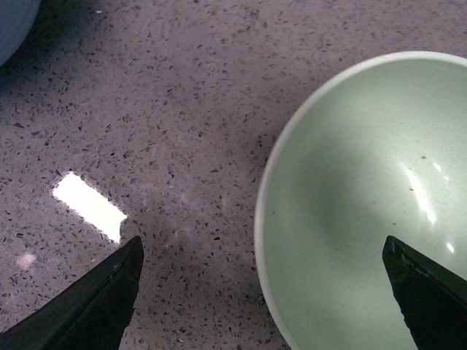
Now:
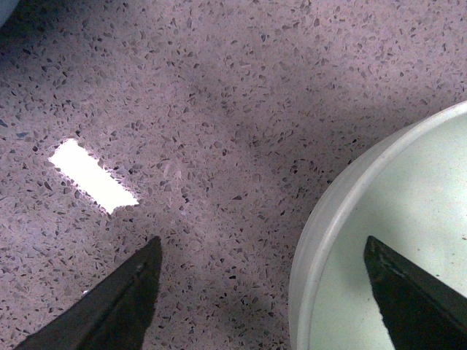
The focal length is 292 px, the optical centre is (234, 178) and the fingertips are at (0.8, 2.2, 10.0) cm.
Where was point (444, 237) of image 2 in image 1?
[394, 190]
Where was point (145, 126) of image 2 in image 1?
[133, 118]
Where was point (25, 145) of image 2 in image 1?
[38, 141]
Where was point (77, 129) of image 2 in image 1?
[79, 125]
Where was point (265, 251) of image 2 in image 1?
[243, 214]
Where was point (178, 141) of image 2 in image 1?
[161, 128]
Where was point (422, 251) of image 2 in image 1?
[378, 204]
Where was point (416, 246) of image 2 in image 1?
[371, 199]
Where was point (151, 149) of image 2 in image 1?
[140, 136]
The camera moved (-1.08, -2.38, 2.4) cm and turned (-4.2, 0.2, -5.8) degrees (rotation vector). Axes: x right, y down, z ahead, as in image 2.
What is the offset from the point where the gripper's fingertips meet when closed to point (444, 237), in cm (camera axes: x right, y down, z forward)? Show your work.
In image 1: (394, 190)
Lens distortion: small
Corrected for the turn = (394, 190) rotated by (4.2, -0.2, 5.8) degrees = (391, 185)
Shift in x = 391 − 444 = -53 px
Pixels from centre = 391 − 234 = 157 px
Depth = (focal length × move right − pixels from centre × move ahead) / shift = (292 × (-1.08) − 157 × 2.4) / (-53) = (-315.36 − 376.8) / (-53) = -692.16 / (-53) = 13.1 cm
Right of the camera ≈ 9.6 cm
Down from the camera ≈ 2.7 cm
Offset = (right, down, depth) − fingertips = (9.6, 2.7, 13.1) − (0.8, 2.2, 10.0) = (8.8, 0.5, 3.1) cm
Is that point where the fingertips would close? no
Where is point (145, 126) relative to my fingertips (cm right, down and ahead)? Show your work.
In image 1: (133, 118)
Lens distortion: small
Corrected for the turn = (133, 118) rotated by (4.2, -0.2, 5.8) degrees = (138, 85)
Shift in y = 85 − 126 = -41 px
Pixels from centre = 85 − 178 = -93 px
Depth = (focal length × move down − pixels from centre × move ahead) / shift = (292 × (-2.38) − (-93) × 2.4) / (-41) = (-694.96 − (-223.2)) / (-41) = -471.76 / (-41) = 11.5 cm
Right of the camera = (x − centre x) × depth / focal length = (145 − 234) × 11.5 / 292 = -3.5 cm
Down from the camera = (y − centre y) × depth / focal length = (126 − 178) × 11.5 / 292 = -2.0 cm
Offset = (right, down, depth) − fingertips = (-3.5, -2.0, 11.5) − (0.8, 2.2, 10.0) = (-4.3, -4.2, 1.5) cm
Is that point where the fingertips would close? no
